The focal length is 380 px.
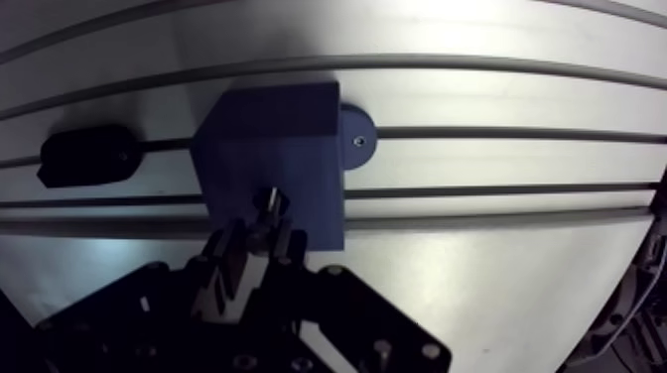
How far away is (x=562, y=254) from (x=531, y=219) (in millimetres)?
58

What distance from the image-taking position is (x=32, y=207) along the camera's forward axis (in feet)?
1.001

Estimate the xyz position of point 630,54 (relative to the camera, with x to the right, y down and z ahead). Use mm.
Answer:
(218, -103, 197)

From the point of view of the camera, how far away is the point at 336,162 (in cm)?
18.0

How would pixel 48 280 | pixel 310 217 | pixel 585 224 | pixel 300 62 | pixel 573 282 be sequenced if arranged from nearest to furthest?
pixel 310 217, pixel 300 62, pixel 585 224, pixel 573 282, pixel 48 280

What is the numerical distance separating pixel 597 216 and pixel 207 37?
0.342m

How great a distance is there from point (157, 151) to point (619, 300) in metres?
0.495

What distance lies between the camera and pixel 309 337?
0.377 meters

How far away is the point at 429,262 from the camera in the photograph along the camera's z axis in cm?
30.7

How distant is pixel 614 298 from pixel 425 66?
0.358 meters

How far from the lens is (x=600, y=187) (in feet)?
0.889

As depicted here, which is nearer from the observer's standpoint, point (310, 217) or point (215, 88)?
point (310, 217)

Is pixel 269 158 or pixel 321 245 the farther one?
pixel 321 245

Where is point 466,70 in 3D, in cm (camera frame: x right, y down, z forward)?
(8.6, -8.0, 22.0)

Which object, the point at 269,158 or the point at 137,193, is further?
the point at 137,193

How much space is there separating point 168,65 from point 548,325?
45.0cm

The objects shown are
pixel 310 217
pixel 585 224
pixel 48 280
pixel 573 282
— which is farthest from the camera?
pixel 48 280

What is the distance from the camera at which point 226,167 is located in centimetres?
18.4

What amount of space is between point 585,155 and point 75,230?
45.7cm

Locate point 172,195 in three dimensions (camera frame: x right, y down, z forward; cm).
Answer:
(-13.0, -0.1, 29.6)

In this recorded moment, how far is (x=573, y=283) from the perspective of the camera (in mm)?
322

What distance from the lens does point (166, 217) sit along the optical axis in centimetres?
30.4

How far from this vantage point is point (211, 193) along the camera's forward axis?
0.194 meters
